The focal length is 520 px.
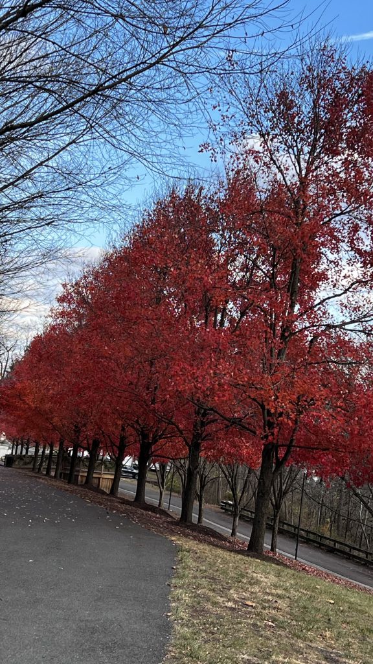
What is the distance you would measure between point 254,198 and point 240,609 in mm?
10035

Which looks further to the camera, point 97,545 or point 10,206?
point 97,545

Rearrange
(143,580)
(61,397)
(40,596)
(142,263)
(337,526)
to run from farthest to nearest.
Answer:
(337,526) > (61,397) > (142,263) > (143,580) > (40,596)

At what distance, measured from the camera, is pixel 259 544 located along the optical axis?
41.8ft

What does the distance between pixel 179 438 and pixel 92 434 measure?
4791 mm

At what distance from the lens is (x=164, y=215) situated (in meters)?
16.0

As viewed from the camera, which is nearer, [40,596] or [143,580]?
[40,596]

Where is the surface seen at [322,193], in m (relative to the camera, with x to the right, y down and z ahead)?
(3.11, -3.16, 11.82)

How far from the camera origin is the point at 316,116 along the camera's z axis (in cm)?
1218

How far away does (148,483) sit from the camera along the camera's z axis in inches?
2143

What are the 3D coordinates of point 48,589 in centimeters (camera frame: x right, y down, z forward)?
(-144, 268, 540)

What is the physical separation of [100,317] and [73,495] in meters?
5.62

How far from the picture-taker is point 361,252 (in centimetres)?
1222

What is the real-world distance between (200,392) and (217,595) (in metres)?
5.20

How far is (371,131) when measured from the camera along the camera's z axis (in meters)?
11.7

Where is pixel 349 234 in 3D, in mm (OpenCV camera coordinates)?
(3889, -2327, 12367)

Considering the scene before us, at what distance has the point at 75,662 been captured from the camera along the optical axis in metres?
3.64

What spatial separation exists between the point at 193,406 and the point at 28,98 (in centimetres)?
1129

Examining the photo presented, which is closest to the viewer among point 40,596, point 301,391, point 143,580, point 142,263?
point 40,596

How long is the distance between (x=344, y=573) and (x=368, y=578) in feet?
4.93

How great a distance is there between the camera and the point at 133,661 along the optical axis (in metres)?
3.76

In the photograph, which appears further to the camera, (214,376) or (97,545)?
(214,376)

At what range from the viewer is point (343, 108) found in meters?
11.9
